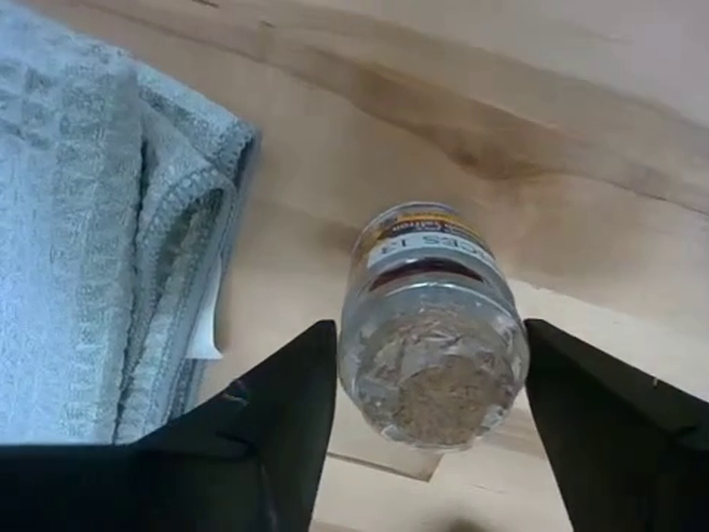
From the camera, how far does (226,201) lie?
0.127 meters

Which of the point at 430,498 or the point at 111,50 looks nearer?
the point at 111,50

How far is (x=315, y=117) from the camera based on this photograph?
5.13 inches

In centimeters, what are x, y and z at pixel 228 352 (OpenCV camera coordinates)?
(-4.1, 2.8, 16.2)

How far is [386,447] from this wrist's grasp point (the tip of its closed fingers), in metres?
0.081

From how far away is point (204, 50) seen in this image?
12.6 cm

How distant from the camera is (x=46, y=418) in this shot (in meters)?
0.145

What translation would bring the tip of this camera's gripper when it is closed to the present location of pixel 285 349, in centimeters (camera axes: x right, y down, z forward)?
(-3.2, -0.3, -1.8)

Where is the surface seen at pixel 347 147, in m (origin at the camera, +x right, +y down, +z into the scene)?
(-0.001, -0.033, 0.133)

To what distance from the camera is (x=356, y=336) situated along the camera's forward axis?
3.70 inches

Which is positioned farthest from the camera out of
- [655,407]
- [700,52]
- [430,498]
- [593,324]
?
[430,498]

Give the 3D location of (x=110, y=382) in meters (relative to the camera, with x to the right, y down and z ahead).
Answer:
(-0.066, 0.032, 0.137)

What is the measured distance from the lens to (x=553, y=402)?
0.087 m

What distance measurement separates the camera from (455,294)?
91 millimetres

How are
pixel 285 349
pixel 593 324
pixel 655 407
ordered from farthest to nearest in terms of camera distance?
pixel 593 324
pixel 285 349
pixel 655 407

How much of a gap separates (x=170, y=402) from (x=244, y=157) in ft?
0.265

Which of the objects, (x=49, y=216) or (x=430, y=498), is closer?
(x=49, y=216)

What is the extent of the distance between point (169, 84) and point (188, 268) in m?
0.046

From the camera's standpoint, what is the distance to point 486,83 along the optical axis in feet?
0.403

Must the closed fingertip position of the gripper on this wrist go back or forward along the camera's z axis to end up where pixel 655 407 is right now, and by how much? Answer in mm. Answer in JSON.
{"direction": "back", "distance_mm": 45}

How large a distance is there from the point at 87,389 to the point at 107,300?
1.21 inches

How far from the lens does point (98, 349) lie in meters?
0.131

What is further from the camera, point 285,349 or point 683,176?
point 683,176

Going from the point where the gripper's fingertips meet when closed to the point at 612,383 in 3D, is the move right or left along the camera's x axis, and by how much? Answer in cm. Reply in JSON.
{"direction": "right", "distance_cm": 2.0}

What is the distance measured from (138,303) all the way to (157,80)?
5.5 centimetres

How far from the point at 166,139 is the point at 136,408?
81 mm

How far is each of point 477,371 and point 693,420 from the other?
0.122 feet
